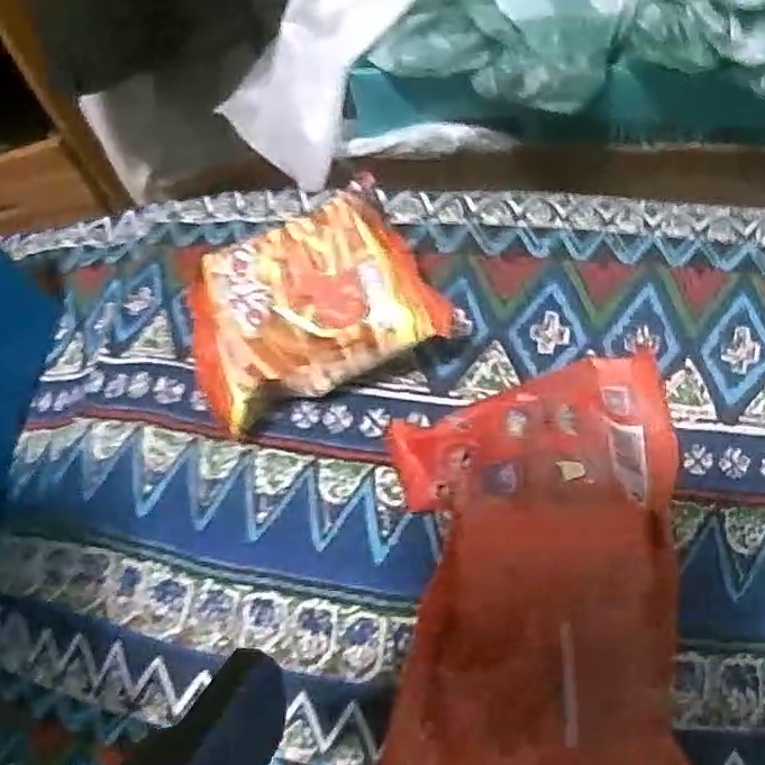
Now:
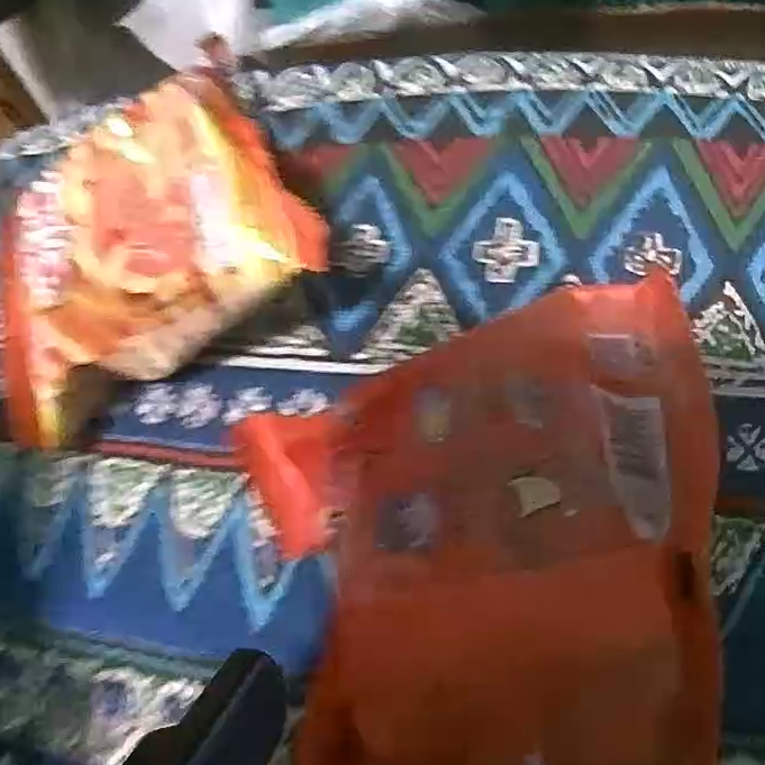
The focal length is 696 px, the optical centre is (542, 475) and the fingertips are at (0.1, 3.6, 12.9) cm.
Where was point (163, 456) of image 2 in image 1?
[310, 450]
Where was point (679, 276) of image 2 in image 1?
[657, 353]
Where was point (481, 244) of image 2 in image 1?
[534, 327]
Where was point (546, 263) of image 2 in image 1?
[574, 342]
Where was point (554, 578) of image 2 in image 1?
[581, 521]
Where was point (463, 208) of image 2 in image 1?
[523, 304]
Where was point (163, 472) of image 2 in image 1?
[310, 460]
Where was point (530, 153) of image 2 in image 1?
[568, 271]
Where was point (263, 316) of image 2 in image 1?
[386, 362]
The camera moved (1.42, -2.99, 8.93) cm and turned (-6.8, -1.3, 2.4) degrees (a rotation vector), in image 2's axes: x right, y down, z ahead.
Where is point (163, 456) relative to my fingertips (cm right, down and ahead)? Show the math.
Match in image 1: (310, 450)
Lens distortion: too large to triangulate
Depth by eye ~ 15.4 cm
Right of the camera ~ -9.4 cm
Down from the camera ~ -0.5 cm
From the fingertips = (right, down, depth) - fingertips = (-9.4, -0.5, 15.4) - (0.1, 3.6, 12.9) = (-9.5, -4.1, 2.5) cm
Is that point where the fingertips would close? no
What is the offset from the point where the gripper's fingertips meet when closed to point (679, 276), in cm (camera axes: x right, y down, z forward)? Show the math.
Match in image 1: (657, 353)
Lens distortion: too large to triangulate
Depth by eye ~ 15.0 cm
Right of the camera ~ 3.1 cm
Down from the camera ~ -4.5 cm
From the fingertips = (right, down, depth) - fingertips = (3.1, -4.5, 15.0) - (0.1, 3.6, 12.9) = (3.0, -8.1, 2.1) cm
Is that point where the fingertips would close? no
